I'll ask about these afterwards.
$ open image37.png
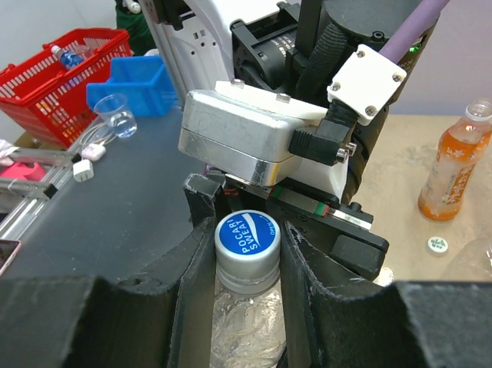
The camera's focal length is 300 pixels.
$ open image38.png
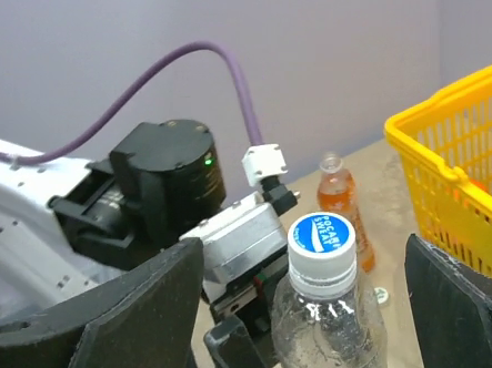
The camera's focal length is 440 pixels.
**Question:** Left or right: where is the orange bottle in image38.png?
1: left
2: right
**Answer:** 2

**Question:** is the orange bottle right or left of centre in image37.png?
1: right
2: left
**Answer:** 1

